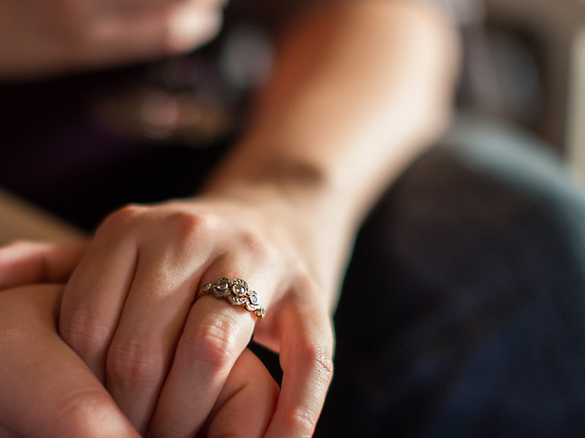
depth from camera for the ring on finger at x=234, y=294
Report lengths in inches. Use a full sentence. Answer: The camera is separated from the ring on finger at x=234, y=294 by 12.4 inches.
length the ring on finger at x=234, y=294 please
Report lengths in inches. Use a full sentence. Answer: Along its longest axis, the ring on finger at x=234, y=294 measures 0.8 inches.
